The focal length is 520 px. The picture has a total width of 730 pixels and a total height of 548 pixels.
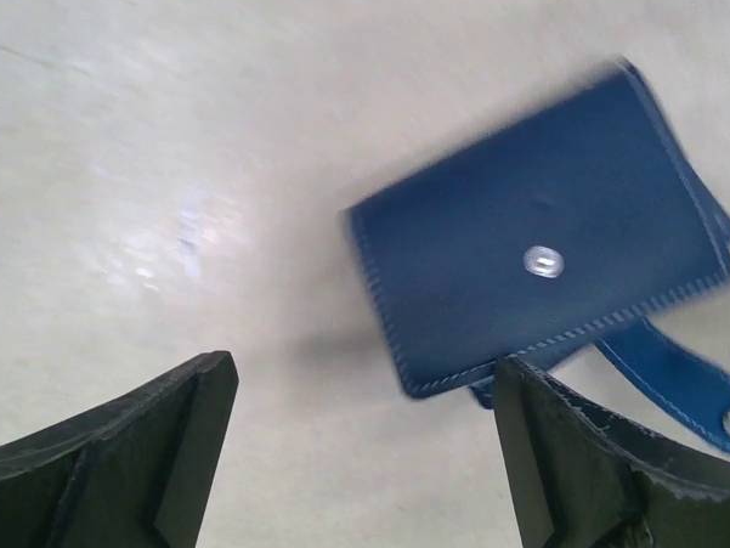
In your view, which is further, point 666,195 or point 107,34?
point 107,34

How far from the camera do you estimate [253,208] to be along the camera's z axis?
183mm

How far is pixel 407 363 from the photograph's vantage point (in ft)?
0.50

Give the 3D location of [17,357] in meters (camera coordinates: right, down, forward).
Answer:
(-0.126, 0.031, 0.194)

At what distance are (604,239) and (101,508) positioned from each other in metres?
0.14

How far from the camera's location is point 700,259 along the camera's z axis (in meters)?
0.14

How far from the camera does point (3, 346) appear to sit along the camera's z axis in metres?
0.19

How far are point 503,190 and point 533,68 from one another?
0.05 m

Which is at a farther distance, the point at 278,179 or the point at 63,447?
the point at 278,179

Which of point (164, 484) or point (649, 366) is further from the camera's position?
point (649, 366)

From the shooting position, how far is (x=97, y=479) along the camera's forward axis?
80 mm

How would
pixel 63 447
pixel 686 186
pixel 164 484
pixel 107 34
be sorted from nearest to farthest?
1. pixel 63 447
2. pixel 164 484
3. pixel 686 186
4. pixel 107 34

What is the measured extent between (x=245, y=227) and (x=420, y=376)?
0.264 feet

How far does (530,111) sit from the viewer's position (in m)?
0.17

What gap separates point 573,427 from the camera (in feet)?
0.29

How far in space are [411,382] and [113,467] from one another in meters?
0.09

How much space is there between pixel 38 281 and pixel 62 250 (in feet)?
0.05

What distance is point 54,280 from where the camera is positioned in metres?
0.19

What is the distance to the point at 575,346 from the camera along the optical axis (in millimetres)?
148

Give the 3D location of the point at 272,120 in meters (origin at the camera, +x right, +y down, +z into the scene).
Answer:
(-0.031, -0.051, 0.177)

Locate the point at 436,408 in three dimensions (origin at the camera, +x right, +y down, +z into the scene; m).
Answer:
(0.028, 0.052, 0.199)

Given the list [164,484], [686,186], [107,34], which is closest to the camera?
[164,484]

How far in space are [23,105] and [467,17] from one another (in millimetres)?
149
